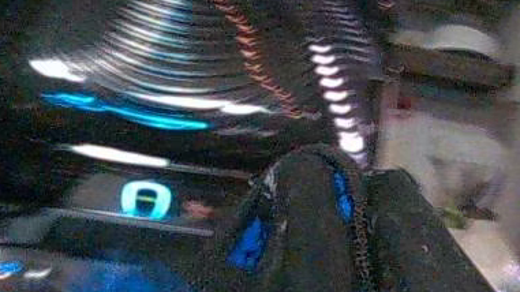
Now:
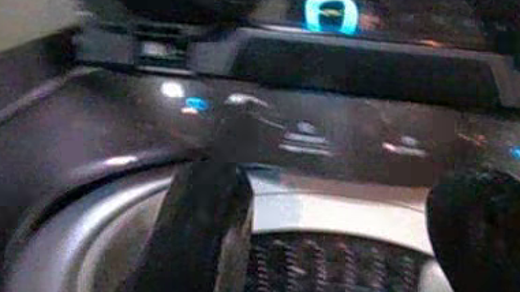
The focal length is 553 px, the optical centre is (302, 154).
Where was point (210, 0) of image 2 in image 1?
[31, 185]
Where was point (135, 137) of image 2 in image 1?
out of view
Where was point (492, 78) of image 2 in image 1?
hidden
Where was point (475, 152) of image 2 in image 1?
out of view
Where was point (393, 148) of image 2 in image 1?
out of view
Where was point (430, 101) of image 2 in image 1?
hidden
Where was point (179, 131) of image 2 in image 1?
out of view
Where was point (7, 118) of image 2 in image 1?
out of view
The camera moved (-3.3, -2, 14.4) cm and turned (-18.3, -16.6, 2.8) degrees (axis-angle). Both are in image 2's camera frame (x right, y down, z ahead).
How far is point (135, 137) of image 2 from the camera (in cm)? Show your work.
Same point in image 1: out of view, so can't triangulate
Estimated depth ≈ 46.1 cm
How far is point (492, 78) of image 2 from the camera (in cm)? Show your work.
Same point in image 1: hidden, so can't triangulate
Estimated depth ≈ 42.2 cm
